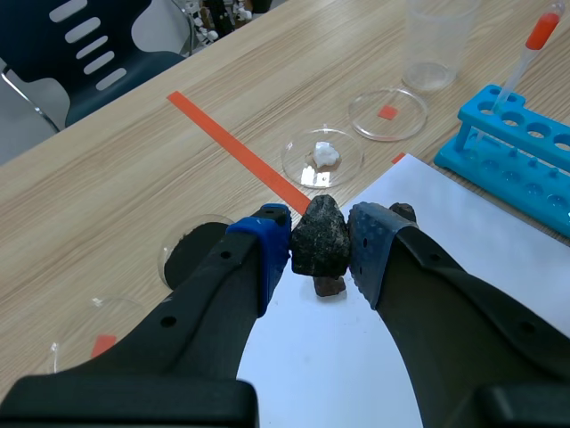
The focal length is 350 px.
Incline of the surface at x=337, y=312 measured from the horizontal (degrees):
0 deg
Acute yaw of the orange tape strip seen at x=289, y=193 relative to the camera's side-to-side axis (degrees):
50 deg
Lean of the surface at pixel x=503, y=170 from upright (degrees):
86 deg
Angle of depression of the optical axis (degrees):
54 deg
